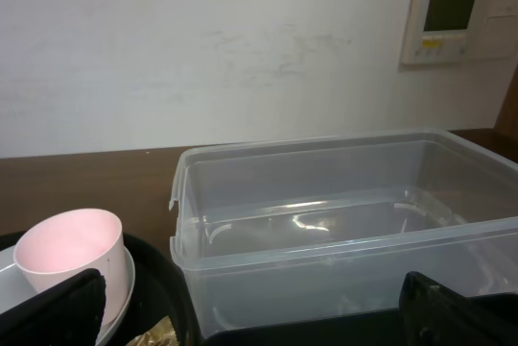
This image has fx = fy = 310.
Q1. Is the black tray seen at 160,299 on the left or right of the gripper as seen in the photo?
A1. left

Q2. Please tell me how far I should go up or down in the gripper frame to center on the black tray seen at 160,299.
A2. down 16.1 centimeters

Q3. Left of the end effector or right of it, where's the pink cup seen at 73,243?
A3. left

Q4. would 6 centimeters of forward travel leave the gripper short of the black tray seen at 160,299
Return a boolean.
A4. true

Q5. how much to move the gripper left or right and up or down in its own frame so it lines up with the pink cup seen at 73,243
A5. left 15.7 centimeters and down 10.0 centimeters

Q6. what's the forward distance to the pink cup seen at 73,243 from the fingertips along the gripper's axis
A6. 14.9 centimeters

